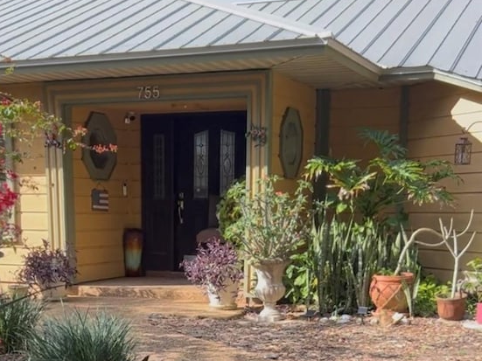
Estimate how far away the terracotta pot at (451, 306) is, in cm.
575.4
